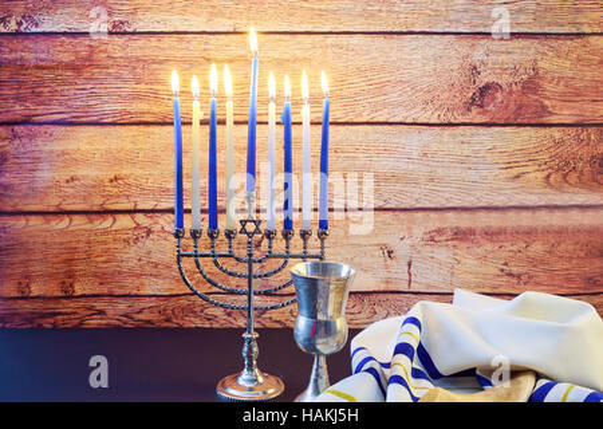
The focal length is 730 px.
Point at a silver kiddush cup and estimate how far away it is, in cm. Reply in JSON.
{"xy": [320, 317], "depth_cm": 68.9}
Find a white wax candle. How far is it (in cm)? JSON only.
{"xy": [229, 150], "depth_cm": 76.9}
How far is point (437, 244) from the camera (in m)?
0.971
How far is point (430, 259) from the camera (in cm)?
97.4
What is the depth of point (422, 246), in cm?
97.1
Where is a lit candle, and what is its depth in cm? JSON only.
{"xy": [252, 126], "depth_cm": 74.6}
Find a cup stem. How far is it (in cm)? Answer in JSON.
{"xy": [316, 380], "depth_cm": 71.9}
